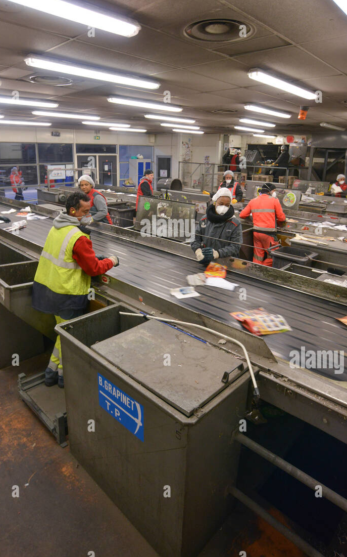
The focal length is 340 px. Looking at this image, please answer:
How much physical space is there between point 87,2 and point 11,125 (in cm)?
1046

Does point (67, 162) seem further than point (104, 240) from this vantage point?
Yes

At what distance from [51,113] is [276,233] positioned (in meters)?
6.77

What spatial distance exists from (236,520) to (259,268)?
1.94m

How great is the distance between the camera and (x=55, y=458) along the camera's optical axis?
2.72 metres

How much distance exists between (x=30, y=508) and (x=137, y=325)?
1.38 metres

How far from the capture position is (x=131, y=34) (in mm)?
2758

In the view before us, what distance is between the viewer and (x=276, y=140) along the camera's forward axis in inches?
563

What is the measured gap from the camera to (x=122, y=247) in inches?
163

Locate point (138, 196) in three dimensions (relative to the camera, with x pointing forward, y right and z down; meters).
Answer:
(6.43, -0.68, -1.61)

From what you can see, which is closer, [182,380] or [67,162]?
[182,380]

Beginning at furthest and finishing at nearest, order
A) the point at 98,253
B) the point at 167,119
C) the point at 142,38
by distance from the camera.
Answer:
the point at 167,119 → the point at 98,253 → the point at 142,38

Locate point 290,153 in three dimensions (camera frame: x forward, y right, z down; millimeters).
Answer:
(12288, 4328, -4674)

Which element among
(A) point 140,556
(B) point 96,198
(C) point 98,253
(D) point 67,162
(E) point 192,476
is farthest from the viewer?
(D) point 67,162

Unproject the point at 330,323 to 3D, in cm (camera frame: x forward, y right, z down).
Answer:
(248, 113, 31)

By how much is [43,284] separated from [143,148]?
14.7m

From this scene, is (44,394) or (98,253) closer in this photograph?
(44,394)

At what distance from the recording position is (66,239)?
8.50 ft

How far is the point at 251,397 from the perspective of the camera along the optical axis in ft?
6.31

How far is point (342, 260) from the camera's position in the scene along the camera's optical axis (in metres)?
4.69

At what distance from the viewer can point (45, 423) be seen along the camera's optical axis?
2.93 m

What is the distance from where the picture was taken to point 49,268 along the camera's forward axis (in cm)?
277

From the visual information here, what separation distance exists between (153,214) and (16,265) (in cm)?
294
